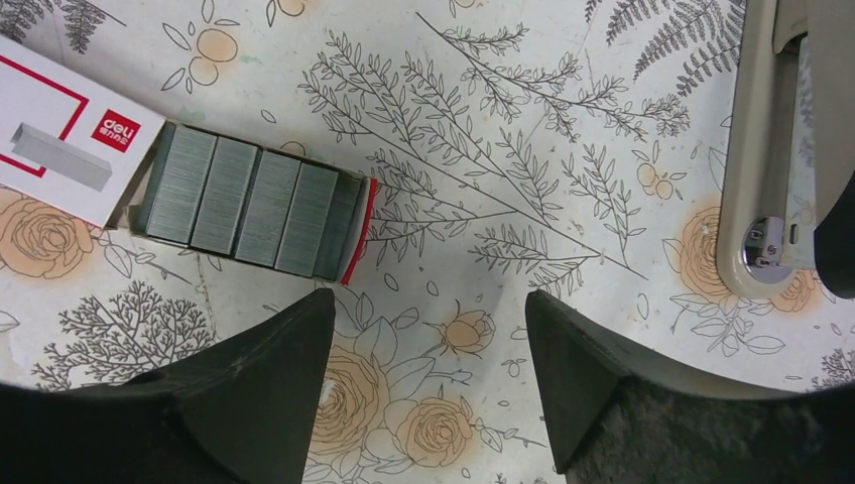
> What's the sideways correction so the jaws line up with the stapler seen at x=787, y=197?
14.2 cm right.
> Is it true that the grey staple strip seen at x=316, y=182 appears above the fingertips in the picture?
Yes.
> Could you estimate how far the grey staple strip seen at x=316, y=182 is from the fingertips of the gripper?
~5.5 cm.
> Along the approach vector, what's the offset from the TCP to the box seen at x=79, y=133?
~2.5 cm.
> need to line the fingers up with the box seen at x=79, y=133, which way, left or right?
Left.
